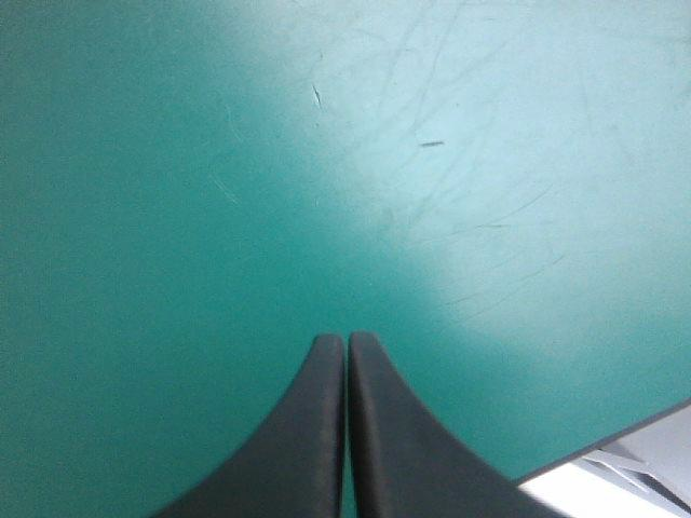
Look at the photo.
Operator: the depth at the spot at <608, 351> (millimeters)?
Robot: approx. 203 millimeters
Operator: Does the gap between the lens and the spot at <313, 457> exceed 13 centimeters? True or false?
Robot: false
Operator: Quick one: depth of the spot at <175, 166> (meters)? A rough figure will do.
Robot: approx. 0.22 meters
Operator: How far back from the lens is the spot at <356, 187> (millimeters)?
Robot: approx. 215 millimeters
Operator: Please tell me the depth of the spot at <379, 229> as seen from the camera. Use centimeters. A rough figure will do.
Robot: approx. 21 centimeters
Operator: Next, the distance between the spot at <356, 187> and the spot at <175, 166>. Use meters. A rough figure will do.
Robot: approx. 0.08 meters
